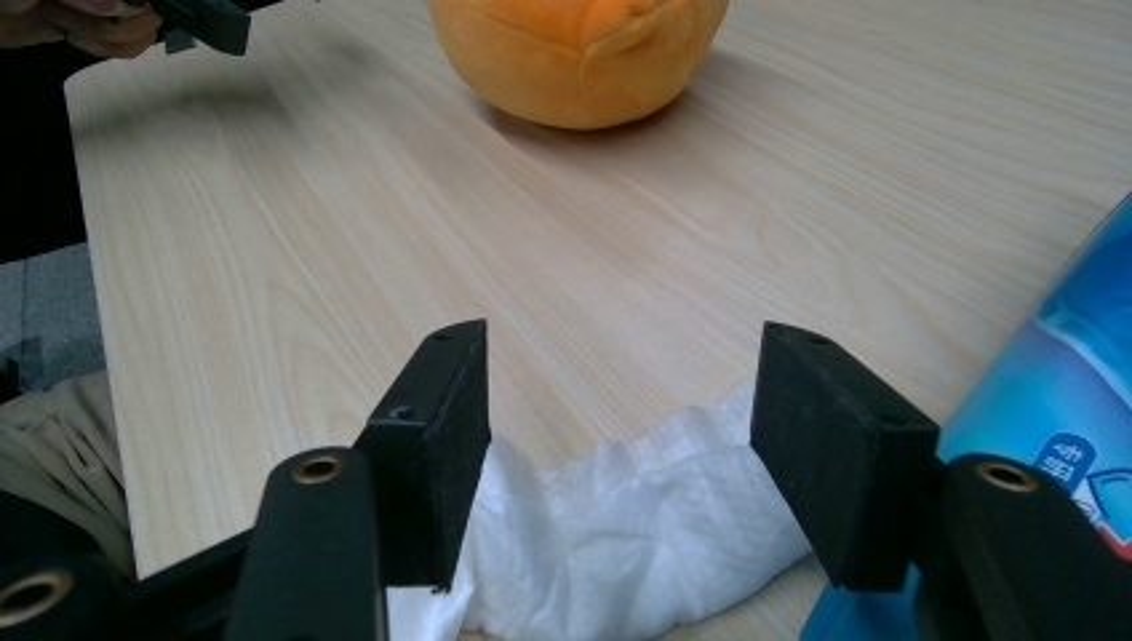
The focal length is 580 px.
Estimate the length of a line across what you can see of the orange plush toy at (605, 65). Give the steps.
Real span ≈ 11.3 cm
Opposite edges: (452, 65), (698, 65)
Span in pixels = 698 - 452 = 246 px
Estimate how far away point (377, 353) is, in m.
0.215
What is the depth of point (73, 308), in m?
1.277
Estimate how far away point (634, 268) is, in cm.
22.9
